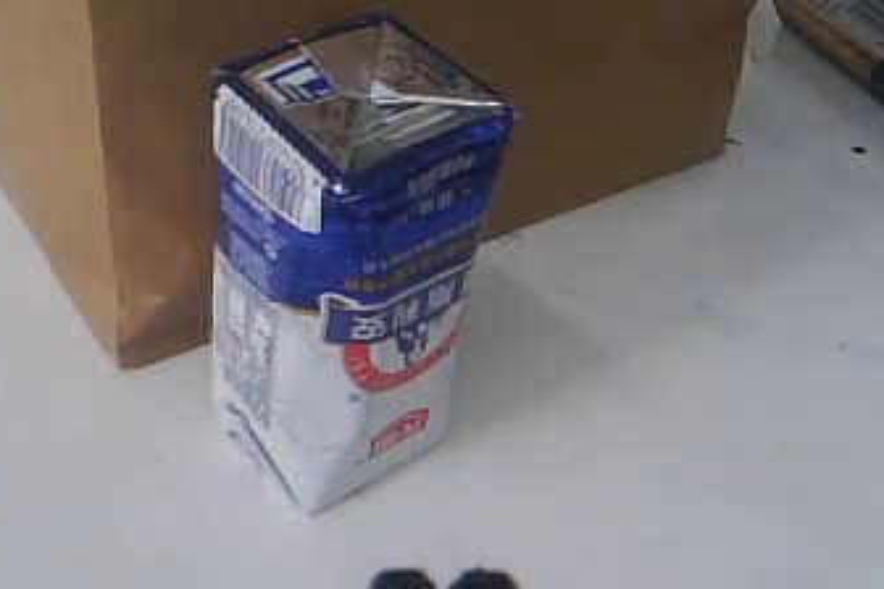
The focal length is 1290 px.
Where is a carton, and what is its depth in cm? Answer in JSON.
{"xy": [351, 248], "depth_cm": 24.3}
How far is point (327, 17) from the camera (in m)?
0.278
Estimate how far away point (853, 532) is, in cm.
31.0
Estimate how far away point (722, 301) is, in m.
0.371
